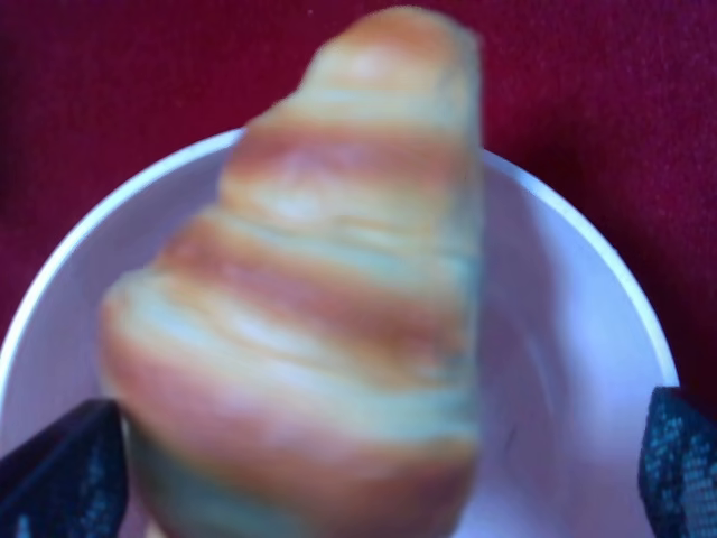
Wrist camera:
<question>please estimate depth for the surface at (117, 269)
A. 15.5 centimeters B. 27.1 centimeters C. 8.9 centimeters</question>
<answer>A.</answer>
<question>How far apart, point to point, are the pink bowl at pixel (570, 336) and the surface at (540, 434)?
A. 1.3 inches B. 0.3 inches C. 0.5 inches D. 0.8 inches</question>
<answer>A.</answer>
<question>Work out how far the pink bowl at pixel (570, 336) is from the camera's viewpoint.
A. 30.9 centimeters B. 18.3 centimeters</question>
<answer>B.</answer>
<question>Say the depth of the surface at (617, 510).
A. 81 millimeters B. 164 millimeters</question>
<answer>B.</answer>
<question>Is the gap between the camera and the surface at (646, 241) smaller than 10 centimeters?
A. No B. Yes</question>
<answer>A.</answer>
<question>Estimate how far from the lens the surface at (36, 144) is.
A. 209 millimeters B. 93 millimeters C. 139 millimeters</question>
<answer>A.</answer>
